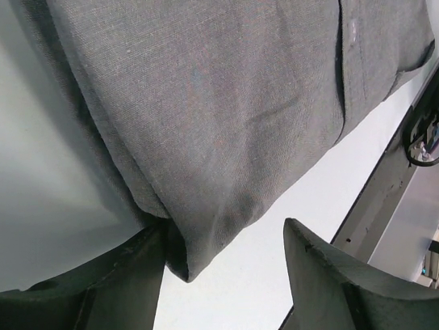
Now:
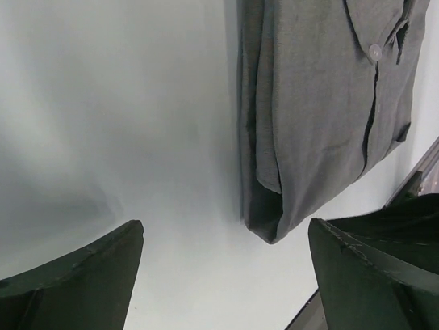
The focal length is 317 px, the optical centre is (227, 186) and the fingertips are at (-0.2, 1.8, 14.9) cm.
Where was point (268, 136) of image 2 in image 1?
[112, 133]
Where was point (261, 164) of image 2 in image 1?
[126, 178]
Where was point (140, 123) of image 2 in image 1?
out of view
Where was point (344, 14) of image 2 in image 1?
out of view
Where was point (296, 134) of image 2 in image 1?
[173, 114]
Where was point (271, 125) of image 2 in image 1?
[106, 115]
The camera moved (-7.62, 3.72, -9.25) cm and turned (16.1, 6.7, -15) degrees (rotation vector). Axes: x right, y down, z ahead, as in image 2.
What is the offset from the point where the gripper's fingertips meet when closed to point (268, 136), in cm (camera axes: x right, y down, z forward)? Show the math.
In image 1: (112, 133)
Lens distortion: small
Without the rotation = (112, 133) rotated by (-16.1, -6.7, 15) degrees = (78, 188)
Disparity in x = 78 - 268 = -190 px
Pixels from centre = 78 - 227 = -149 px
Depth = (focal length * move right - pixels from centre * move ahead) / disparity = (317 * (-7.62) - (-149) * (-9.25)) / (-190) = (-2415.54 - 1378.25) / (-190) = -3793.79 / (-190) = 20.0 cm
Right of the camera = (x - centre x) * depth / focal length = (268 - 227) * 20.0 / 317 = 2.6 cm
Down from the camera = (y - centre y) * depth / focal length = (136 - 186) * 20.0 / 317 = -3.2 cm
Offset = (right, down, depth) - fingertips = (2.6, -3.2, 20.0) - (-0.2, 1.8, 14.9) = (2.8, -5.0, 5.1) cm
Between the fingers? no
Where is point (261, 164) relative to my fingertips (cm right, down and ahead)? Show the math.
In image 1: (126, 178)
Lens distortion: small
Without the rotation = (126, 178) rotated by (-16.1, -6.7, 15) degrees = (75, 236)
Disparity in x = 75 - 261 = -186 px
Pixels from centre = 75 - 227 = -152 px
Depth = (focal length * move right - pixels from centre * move ahead) / disparity = (317 * (-7.62) - (-152) * (-9.25)) / (-186) = (-2415.54 - 1406) / (-186) = -3821.54 / (-186) = 20.5 cm
Right of the camera = (x - centre x) * depth / focal length = (261 - 227) * 20.5 / 317 = 2.2 cm
Down from the camera = (y - centre y) * depth / focal length = (164 - 186) * 20.5 / 317 = -1.4 cm
Offset = (right, down, depth) - fingertips = (2.2, -1.4, 20.5) - (-0.2, 1.8, 14.9) = (2.4, -3.2, 5.6) cm
Between the fingers? no
